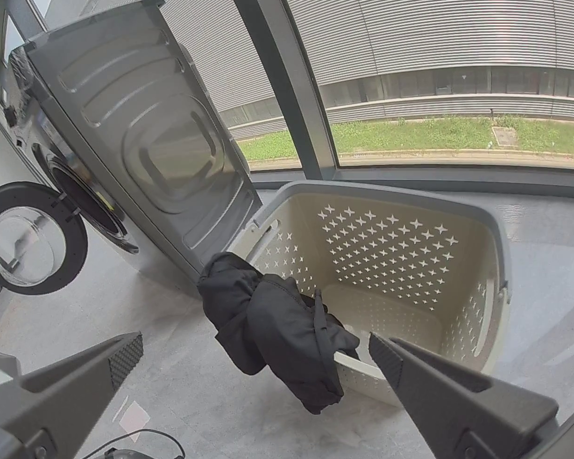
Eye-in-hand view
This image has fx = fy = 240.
For this image, determine the depth of the point at (x=182, y=342). Answer in millimeters. Leave out the unit. Answer: 692
how far apart the point at (x=186, y=28) and the point at (x=336, y=3)
Answer in millimeters. Leave out the unit. Answer: 537
Of the two, the point at (x=148, y=196) and the point at (x=231, y=374), which one is farther back? Answer: point at (x=231, y=374)
how far away is the point at (x=125, y=316) from the camera in this shot
Answer in millimeters. Leave out the unit. Answer: 833
Tell me the distance from the camera to the point at (x=237, y=163). Answer in millimeters. Leave out the unit. Answer: 726
I'd like to know how much farther the point at (x=186, y=28) is than the point at (x=336, y=3) from where the camera is. Answer in millimeters. Leave out the unit. Answer: 154
How far apart, point to point, are the point at (x=182, y=342) and the point at (x=237, y=163) in millimeters? Leave out the unit. Answer: 596
